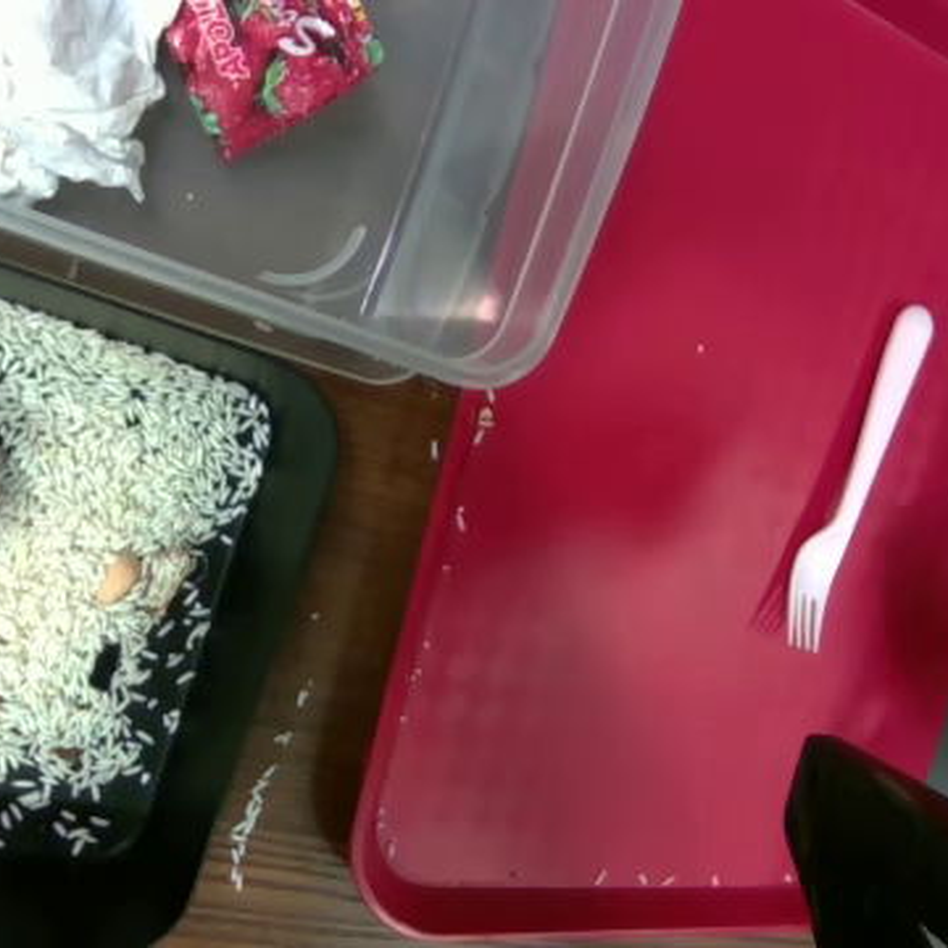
How much more must the gripper move forward for its fingers to be level with the crumpled tissue located at <25, 93>? Answer in a sentence. Answer: It's 16 centimeters.
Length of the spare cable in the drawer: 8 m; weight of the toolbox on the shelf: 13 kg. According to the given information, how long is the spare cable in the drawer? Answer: The spare cable in the drawer is 8 m long.
I need to point straight at the red wrapper located at <269, 56>. How much left/right, how much up/down? Reply in plain English. Answer: 3 centimeters to the left and 7 centimeters up in the end effector's frame.
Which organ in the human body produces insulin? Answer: The pancreas
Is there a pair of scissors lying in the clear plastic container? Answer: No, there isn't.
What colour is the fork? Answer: White
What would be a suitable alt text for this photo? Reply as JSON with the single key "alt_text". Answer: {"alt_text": "Overhead view of a tray holding a piece of plastic cutlery, beside a clear bin with litter in it and a dark tray of rice grains on a wooden surface."}
how far left right up down to get on the crumpled tissue located at <25, 93>
Answer in a sentence. Answer: Go 9 centimeters to the left and 7 centimeters up.
